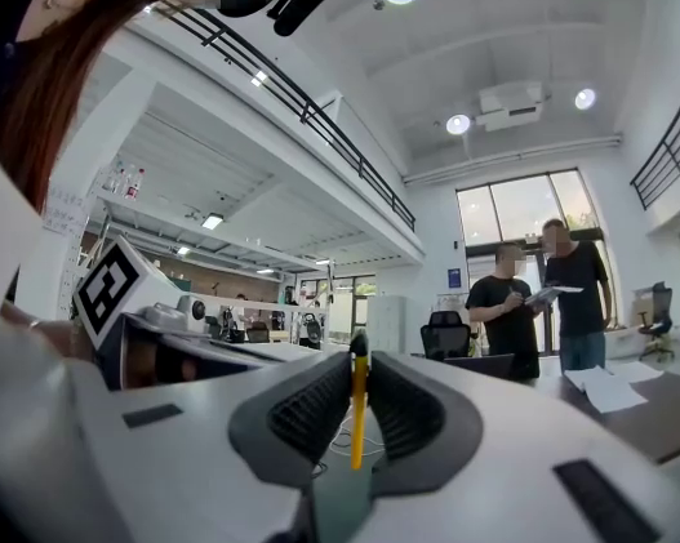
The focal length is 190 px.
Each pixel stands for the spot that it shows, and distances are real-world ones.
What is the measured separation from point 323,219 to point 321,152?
129.9 centimetres

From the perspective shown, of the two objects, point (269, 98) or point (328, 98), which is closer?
point (269, 98)

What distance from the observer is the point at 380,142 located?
3.758m

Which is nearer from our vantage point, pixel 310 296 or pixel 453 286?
pixel 453 286

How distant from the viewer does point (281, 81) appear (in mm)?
2020

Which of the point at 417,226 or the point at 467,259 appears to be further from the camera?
the point at 417,226

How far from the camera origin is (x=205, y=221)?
2.423 metres

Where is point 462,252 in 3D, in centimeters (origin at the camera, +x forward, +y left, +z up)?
(384.8, -274.7, 39.7)

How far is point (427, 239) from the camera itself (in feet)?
14.275

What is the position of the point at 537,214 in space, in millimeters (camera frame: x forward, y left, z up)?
(3033, -4505, 1213)

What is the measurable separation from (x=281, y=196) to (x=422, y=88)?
3.708 metres

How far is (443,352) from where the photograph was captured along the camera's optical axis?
5.556ft

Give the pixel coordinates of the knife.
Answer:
(359,409)

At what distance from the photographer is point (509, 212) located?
11.414 feet

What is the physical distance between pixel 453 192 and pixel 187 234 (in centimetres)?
525.7

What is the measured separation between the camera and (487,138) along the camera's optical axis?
11.015ft

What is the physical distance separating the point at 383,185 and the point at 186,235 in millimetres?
3335

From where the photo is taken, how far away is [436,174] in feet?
13.566
